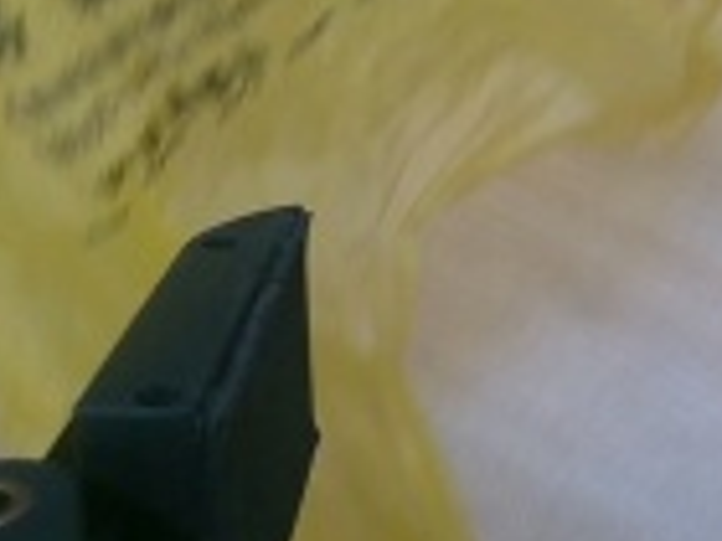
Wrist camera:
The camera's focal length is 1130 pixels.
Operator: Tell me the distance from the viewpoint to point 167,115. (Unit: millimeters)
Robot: 186 millimeters.
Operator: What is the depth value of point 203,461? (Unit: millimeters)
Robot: I'd estimate 70 millimeters.
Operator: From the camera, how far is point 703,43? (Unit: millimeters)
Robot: I'd say 193 millimeters.
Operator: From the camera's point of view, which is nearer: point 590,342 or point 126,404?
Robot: Point 126,404, by the look of it.
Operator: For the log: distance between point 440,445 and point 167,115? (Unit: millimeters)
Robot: That's roughly 70 millimeters.
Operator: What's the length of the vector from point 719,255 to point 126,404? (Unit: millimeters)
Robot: ~132 millimeters
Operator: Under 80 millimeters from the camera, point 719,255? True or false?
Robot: False.
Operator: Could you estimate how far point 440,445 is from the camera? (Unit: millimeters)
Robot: Around 163 millimeters.
